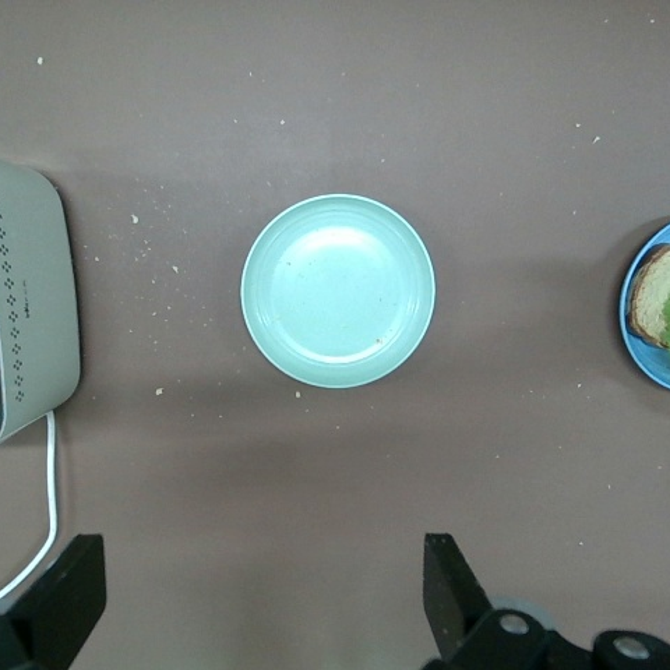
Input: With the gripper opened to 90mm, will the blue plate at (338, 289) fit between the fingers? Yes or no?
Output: No.
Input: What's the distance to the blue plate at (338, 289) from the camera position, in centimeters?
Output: 57.0cm.
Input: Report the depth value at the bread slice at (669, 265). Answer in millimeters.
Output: 549mm.
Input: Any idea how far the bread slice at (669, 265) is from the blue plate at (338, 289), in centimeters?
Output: 33.9cm.
